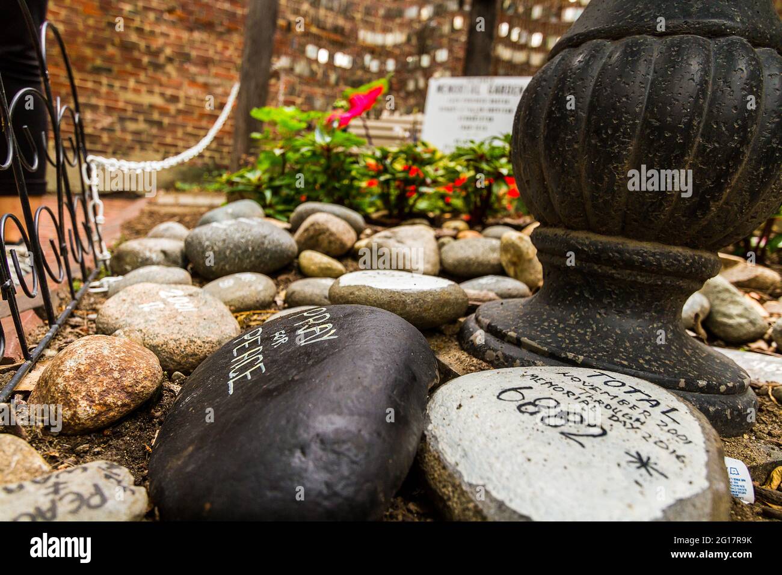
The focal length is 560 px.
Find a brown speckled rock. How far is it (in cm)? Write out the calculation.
Position in the image: (169, 322)
Opposite edges: (100, 309), (237, 334)
Apparent span = sqrt((237 - 100)**2 + (334 - 309)**2) = 139 px
True span ~ 17.7 cm
Distance from the camera = focal length * true span / apparent span = 560 * 17.7 / 139 = 71.3 cm
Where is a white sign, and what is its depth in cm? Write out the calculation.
Position in the image: (470, 109)
Opposite edges: (424, 125), (531, 79)
Apparent span = sqrt((531 - 424)**2 + (125 - 79)**2) = 116 px
True span ~ 36.7 cm
Distance from the camera = focal length * true span / apparent span = 560 * 36.7 / 116 = 177.2 cm
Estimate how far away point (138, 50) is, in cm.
234.3
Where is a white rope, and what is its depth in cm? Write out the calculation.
Position in the image: (145, 168)
Opposite edges: (88, 210), (237, 93)
Apparent span = sqrt((237 - 88)**2 + (210 - 93)**2) = 189 px
True span ~ 39.7 cm
Distance from the camera = focal length * true span / apparent span = 560 * 39.7 / 189 = 117.6 cm
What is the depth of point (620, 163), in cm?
60.3
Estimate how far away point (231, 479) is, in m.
0.44
